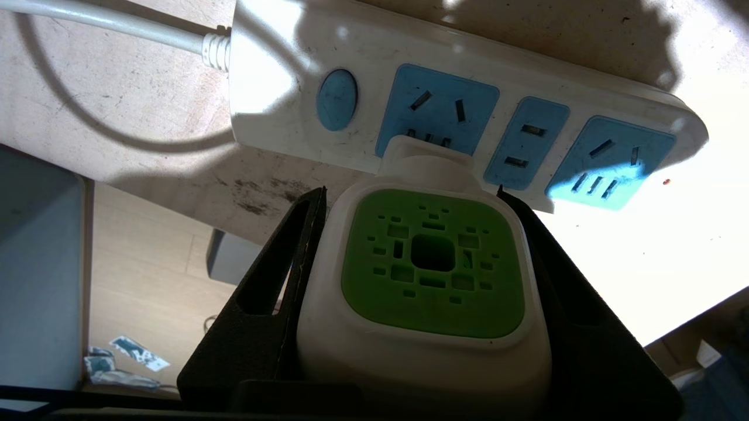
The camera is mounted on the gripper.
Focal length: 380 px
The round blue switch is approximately 1.3 centimeters in width.
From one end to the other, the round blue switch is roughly 2.1 centimeters.
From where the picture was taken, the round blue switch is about 12.7 centimeters away.
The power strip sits 12.3 centimeters from the camera.
